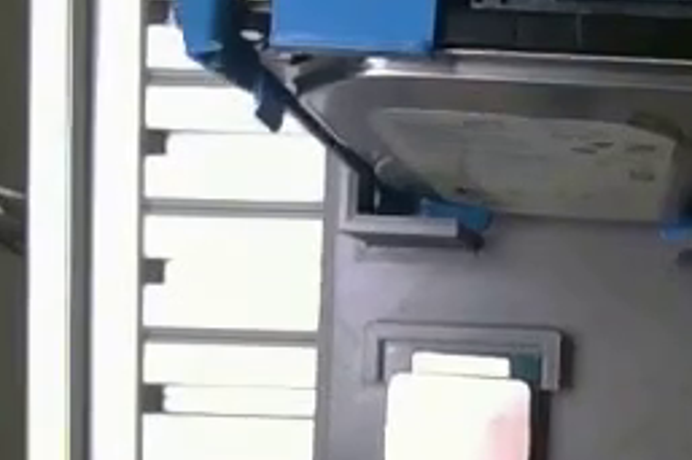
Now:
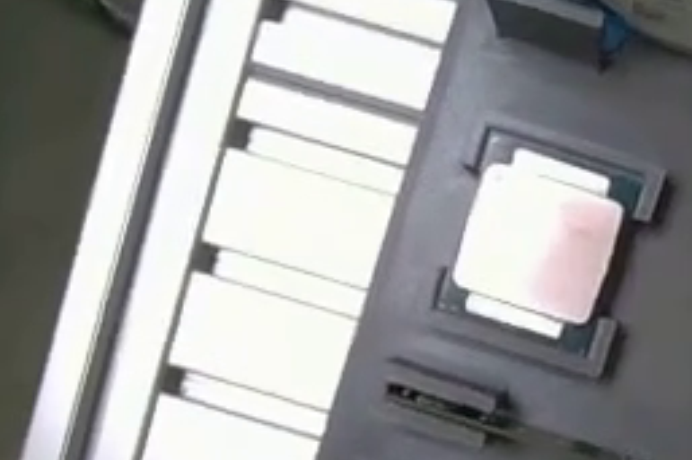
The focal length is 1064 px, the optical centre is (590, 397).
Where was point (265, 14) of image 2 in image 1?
[145, 279]
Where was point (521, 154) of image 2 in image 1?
[418, 358]
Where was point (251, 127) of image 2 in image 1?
[161, 388]
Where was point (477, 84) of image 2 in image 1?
[361, 297]
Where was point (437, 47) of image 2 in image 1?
[315, 266]
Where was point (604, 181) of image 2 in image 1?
[504, 363]
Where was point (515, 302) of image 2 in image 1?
out of view
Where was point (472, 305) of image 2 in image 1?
out of view
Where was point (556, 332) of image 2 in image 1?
out of view
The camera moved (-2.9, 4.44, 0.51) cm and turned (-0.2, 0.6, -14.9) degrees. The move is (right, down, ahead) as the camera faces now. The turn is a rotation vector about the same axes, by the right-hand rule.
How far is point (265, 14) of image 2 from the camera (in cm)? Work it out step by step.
Match in image 1: (145, 279)
Lens distortion: small
Without the rotation = (145, 279) rotated by (0.2, -0.6, 14.9) degrees = (178, 162)
Parallax in y = 162 − 14 = 148 px
Pixels from centre = 162 − 397 = -235 px
Depth = (focal length × move down − pixels from centre × move ahead) ÷ parallax = (1064 × 4.44 − (-235) × 0.51) ÷ 148 = (4724.16 − (-119.85)) ÷ 148 = 4844.01 ÷ 148 = 32.7 cm
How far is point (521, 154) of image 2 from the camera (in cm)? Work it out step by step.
Match in image 1: (418, 358)
Lens distortion: small
Without the rotation = (418, 358) rotated by (0.2, -0.6, 14.9) degrees = (423, 310)
Parallax in y = 310 − 154 = 156 px
Pixels from centre = 310 − 397 = -87 px
Depth = (focal length × move down − pixels from centre × move ahead) ÷ parallax = (1064 × 4.44 − (-87) × 0.51) ÷ 156 = (4724.16 − (-44.37)) ÷ 156 = 4768.53 ÷ 156 = 30.6 cm
